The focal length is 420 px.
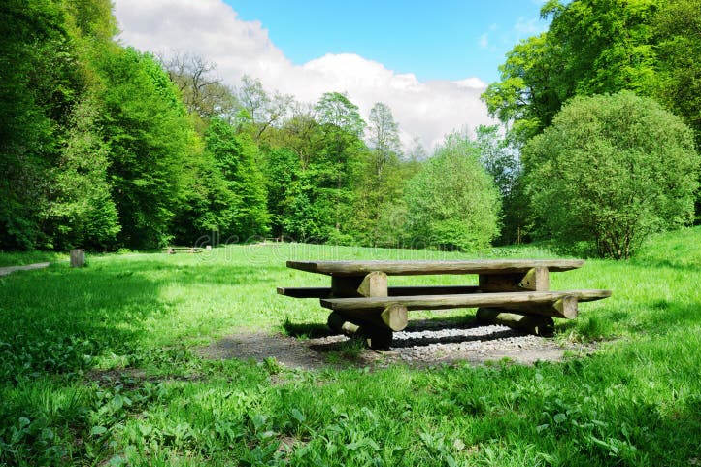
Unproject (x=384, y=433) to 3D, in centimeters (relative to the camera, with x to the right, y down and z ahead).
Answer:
(21, 120, 254)

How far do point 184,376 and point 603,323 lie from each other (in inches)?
213

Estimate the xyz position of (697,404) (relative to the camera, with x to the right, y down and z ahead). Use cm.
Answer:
(237, 117, 294)

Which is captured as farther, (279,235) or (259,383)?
(279,235)

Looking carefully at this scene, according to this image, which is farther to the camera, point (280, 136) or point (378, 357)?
point (280, 136)

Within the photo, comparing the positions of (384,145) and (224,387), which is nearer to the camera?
(224,387)

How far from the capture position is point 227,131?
4199cm

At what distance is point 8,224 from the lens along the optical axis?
19.4m

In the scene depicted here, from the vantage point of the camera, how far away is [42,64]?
20.4 meters

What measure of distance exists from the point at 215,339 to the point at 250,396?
2923 mm

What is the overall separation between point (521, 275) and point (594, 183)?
12.3 metres

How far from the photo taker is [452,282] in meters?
11.6

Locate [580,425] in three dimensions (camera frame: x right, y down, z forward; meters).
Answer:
(1.41, 1.18, 2.63)

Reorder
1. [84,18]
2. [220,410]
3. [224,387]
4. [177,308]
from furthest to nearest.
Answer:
[84,18] > [177,308] > [224,387] > [220,410]

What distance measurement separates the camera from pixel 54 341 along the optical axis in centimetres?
510

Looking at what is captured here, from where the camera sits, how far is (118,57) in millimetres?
28800

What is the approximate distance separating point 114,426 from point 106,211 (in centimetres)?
2661

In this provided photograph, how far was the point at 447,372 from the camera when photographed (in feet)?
13.2

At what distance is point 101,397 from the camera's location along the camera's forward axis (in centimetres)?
294

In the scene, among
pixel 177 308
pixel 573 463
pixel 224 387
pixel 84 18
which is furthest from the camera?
pixel 84 18

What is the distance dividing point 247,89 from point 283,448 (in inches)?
1962

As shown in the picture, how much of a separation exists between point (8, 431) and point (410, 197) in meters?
33.8

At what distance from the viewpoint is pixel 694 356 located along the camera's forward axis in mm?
3853
